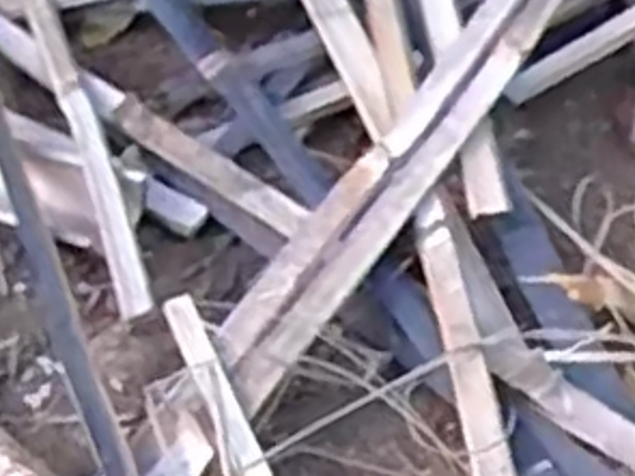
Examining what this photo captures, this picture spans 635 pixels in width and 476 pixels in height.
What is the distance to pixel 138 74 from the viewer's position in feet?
4.45

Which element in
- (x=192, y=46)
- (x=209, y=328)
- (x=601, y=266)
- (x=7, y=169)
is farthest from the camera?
(x=192, y=46)

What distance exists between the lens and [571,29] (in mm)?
1252

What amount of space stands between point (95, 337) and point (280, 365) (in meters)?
0.19

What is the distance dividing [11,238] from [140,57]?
313 mm

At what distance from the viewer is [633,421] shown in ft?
3.13

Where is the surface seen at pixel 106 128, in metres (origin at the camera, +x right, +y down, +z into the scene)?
(-0.203, -0.106, 1.193)

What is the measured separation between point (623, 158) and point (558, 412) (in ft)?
1.14

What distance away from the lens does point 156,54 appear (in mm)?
1348

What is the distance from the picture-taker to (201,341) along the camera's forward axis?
3.099ft

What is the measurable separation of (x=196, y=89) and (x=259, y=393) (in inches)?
16.72

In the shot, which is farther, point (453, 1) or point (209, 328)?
point (453, 1)

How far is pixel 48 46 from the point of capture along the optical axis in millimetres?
1354

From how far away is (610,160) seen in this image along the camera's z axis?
1193mm

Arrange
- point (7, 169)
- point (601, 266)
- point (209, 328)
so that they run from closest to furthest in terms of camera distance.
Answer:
1. point (209, 328)
2. point (601, 266)
3. point (7, 169)

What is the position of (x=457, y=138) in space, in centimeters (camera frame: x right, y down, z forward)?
(11.9, -8.4, 108.1)

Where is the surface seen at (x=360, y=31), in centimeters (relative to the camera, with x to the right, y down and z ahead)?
(4.2, -20.7, 126.6)

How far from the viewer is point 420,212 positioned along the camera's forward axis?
103.3cm

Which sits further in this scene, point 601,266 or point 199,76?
point 199,76

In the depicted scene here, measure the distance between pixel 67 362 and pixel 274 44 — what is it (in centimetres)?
44.9

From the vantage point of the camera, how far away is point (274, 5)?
134.2 centimetres

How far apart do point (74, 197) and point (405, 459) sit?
403 mm

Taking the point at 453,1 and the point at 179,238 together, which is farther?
the point at 453,1
